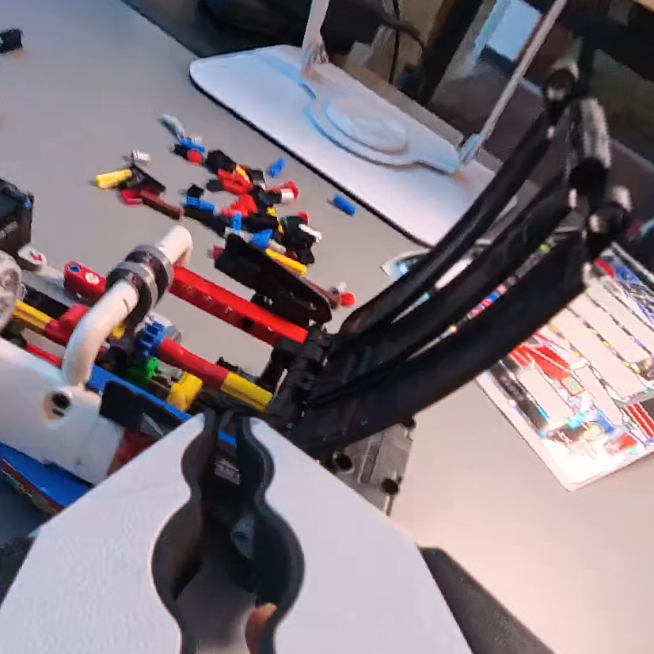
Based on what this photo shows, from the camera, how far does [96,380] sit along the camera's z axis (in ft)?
0.57

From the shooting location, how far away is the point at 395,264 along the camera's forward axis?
39.2cm

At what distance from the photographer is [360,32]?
23.69 inches

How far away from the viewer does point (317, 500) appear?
102 millimetres

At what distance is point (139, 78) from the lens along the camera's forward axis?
0.45 m

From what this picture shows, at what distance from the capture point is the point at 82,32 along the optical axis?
46.3 cm

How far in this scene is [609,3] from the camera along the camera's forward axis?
1.75 metres

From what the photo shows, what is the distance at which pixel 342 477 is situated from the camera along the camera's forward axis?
173 mm
